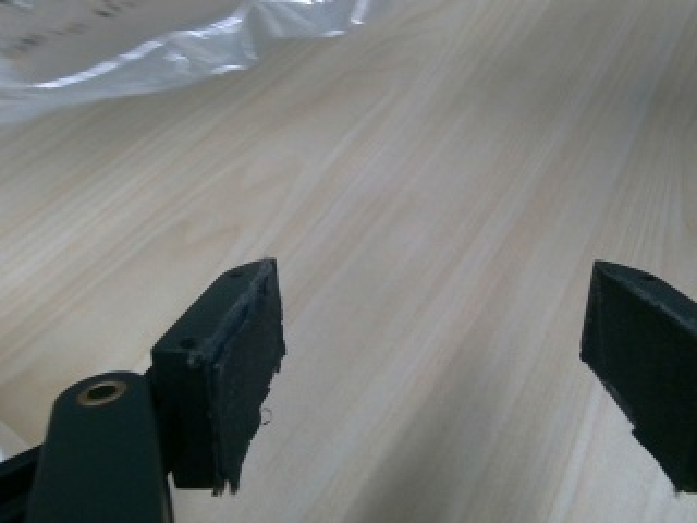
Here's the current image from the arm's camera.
[request] Tell me how far into the scene the spot at (641, 480) sits, measured from the camera. Use centimetres.
[reply] About 13.7 centimeters
[request] How much more remote from the camera is the spot at (262, 77) than the spot at (667, 402)? Use centimetres.
[reply] About 19.3 centimeters
[request] Of the spot at (658, 66) and the spot at (247, 242), which one is farther from the camera?
[reply] The spot at (658, 66)
[request] What's the distance from my viewpoint to the spot at (321, 86)? Use centimetres.
[reply] About 25.7 centimeters
[request] Tell me how far into the scene the spot at (321, 382) sits, measured from the camera. Use centimetres.
[reply] About 16.4 centimeters
[request] how far away is the spot at (641, 480) from the spot at (321, 382)
Use centimetres.
[reply] About 10.6 centimeters
